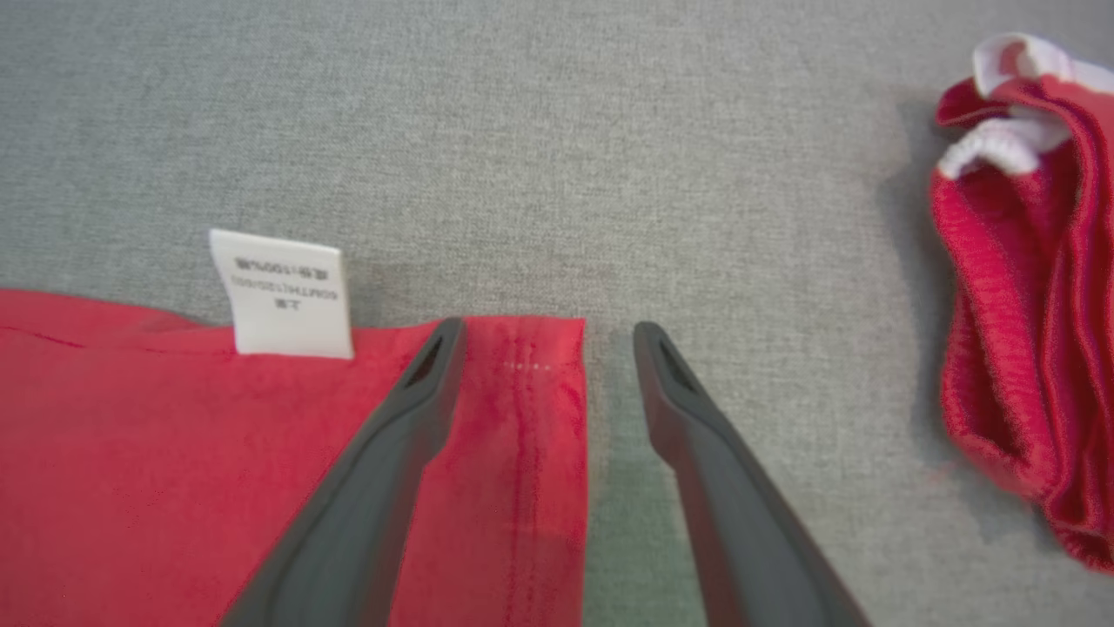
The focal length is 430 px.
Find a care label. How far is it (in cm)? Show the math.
Position in the image: (284, 295)
Opposite edges: (225, 291), (347, 297)
Apparent size = sqrt((347 - 225)**2 + (297 - 291)**2) = 122 px
Physical size ~ 2.5 cm
Depth = focal length * physical size / apparent size = 430 * 2.5 / 122 = 8.8 cm
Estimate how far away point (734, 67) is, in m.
0.149
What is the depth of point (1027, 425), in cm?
9.7
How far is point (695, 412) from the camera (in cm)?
7.9
